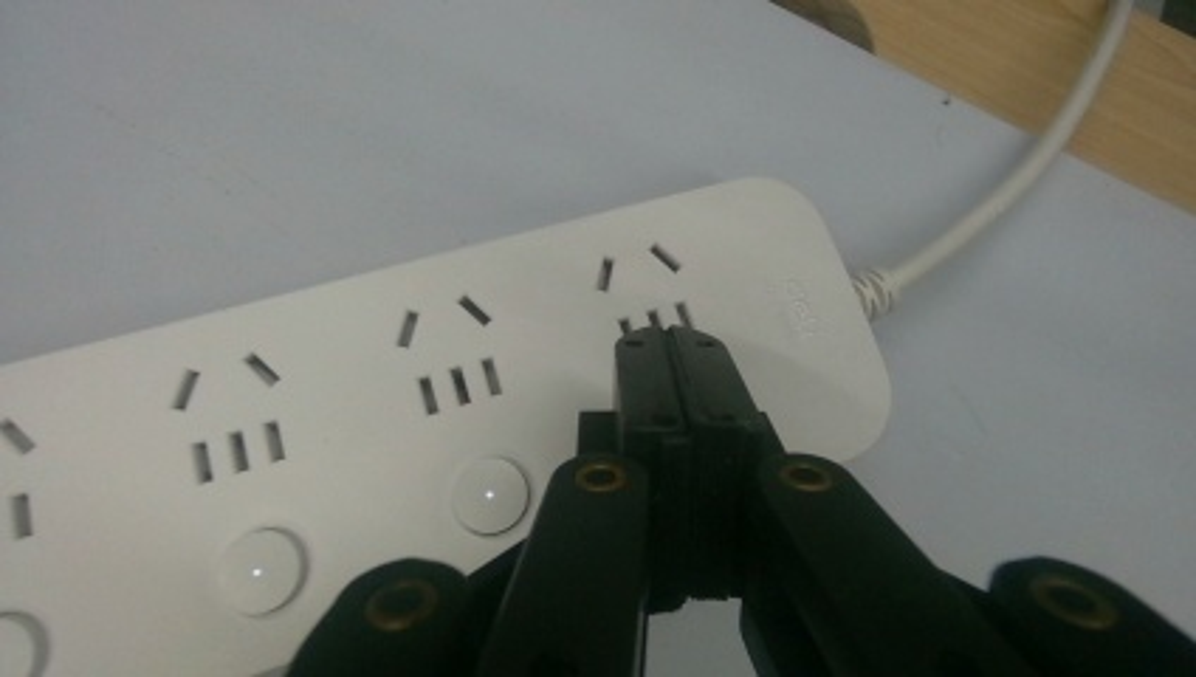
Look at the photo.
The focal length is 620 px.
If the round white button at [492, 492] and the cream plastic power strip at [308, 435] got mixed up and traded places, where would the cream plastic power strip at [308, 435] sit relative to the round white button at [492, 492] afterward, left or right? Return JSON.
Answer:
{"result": "right"}
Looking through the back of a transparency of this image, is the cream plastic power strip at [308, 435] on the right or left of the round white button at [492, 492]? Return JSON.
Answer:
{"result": "right"}
